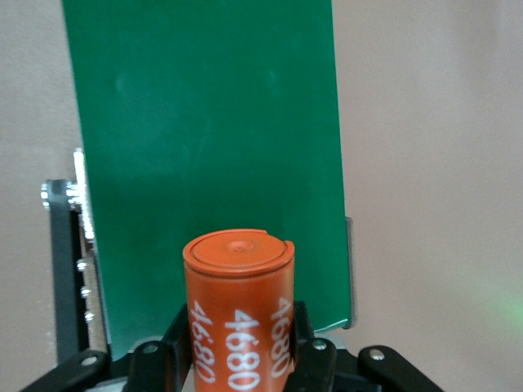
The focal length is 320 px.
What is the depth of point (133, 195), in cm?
16.8
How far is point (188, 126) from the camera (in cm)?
17.5
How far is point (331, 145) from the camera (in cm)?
20.1
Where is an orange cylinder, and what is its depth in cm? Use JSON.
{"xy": [239, 269], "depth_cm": 11.2}
